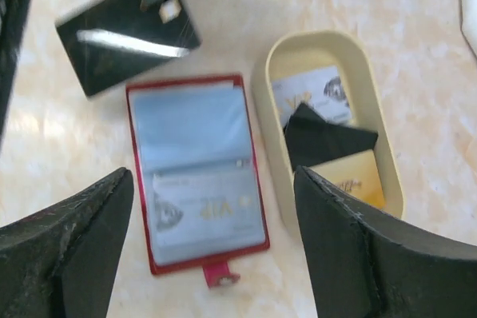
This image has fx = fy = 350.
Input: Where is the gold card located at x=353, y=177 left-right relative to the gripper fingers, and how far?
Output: right 12.2 cm
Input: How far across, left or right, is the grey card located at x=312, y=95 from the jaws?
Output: right 8.7 cm
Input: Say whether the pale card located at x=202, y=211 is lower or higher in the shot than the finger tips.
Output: lower
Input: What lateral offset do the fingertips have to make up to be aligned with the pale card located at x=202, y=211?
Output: left 1.2 cm
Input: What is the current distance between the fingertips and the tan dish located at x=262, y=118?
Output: roughly 16.3 cm
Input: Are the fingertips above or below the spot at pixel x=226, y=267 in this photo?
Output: above
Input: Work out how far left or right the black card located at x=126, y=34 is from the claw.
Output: left 5.5 cm
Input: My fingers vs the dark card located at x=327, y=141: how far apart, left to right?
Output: right 9.6 cm
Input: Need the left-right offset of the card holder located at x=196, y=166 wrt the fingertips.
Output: left 1.8 cm
